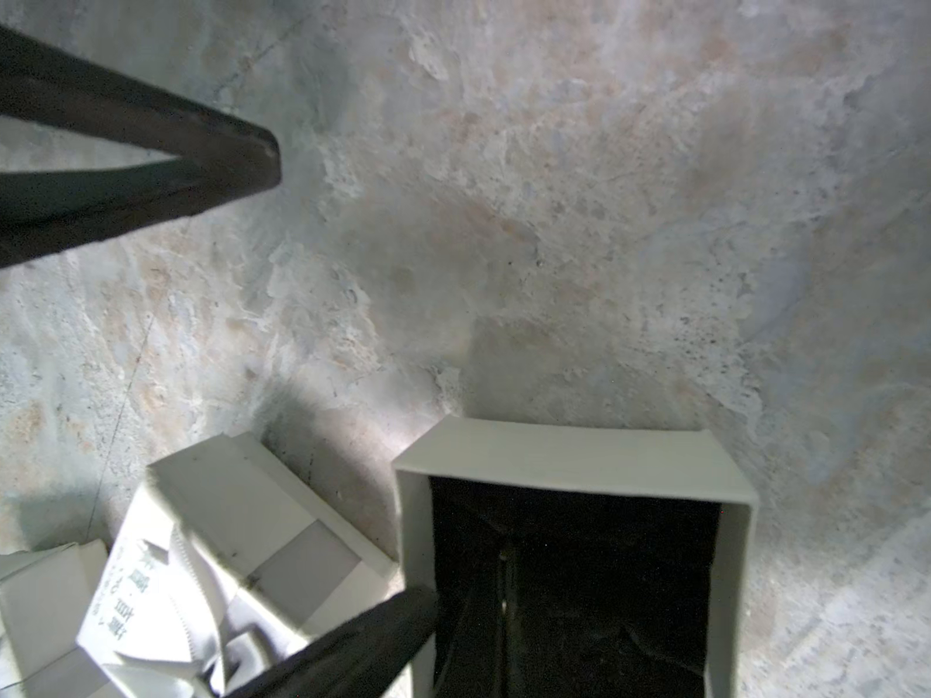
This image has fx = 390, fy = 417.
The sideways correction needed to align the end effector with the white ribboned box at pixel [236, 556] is 71 millimetres left.
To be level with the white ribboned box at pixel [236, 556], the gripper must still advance 8 millimetres.
